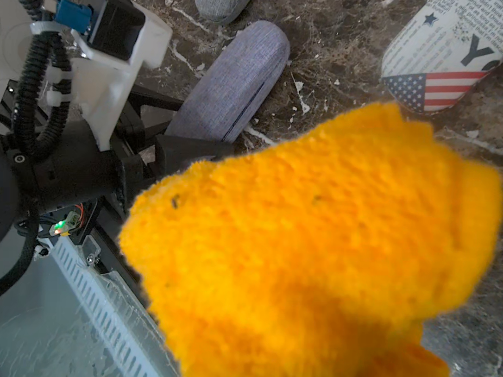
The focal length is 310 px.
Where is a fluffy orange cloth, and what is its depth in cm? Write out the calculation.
Pixel: (295, 250)
Endpoints: (171, 351), (495, 242)
Span in pixels = √((495 − 171)² + (351 − 242)²) = 342 px
True span ≈ 7.4 cm
Depth = focal length × true span ÷ span in pixels = 310 × 7.4 ÷ 342 = 6.7 cm
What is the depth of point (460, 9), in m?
0.201
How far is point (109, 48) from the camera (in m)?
0.187
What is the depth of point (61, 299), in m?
0.415
